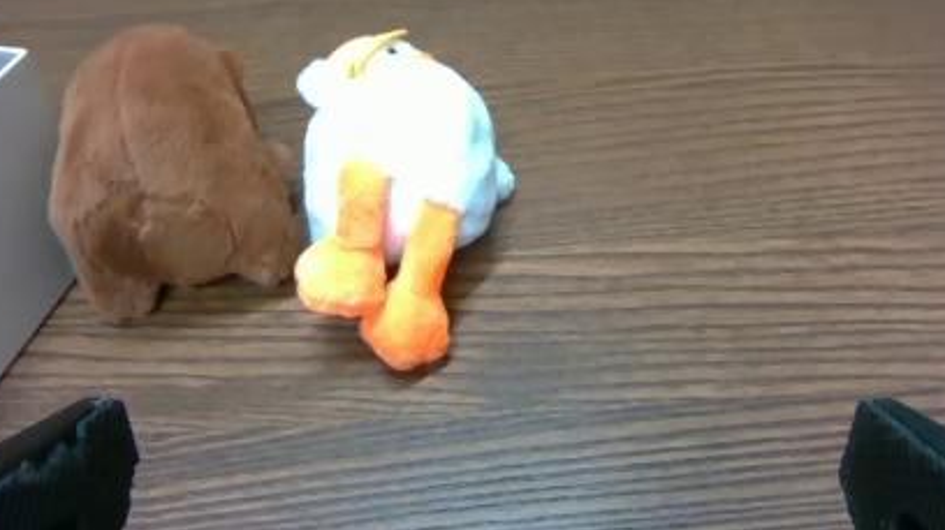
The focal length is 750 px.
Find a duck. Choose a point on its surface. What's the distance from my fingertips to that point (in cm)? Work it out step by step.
Where the fingertips would meet: pixel (475, 444), depth ≈ 9.5 cm
Duck: pixel (408, 181), depth ≈ 26.5 cm
Forward = object depth - fingertip depth = 26.5 - 9.5 = 17.0 cm
Right of the fingertips ≈ -2.4 cm
Down from the fingertips ≈ -3.0 cm
Total distance = sqrt(forward^2 + right^2 + down^2) = sqrt(17.0^2 + (-2.4)^2 + (-3.0)^2) = 17.4 cm
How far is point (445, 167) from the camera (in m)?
0.269
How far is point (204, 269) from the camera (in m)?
0.282
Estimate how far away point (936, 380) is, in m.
0.257
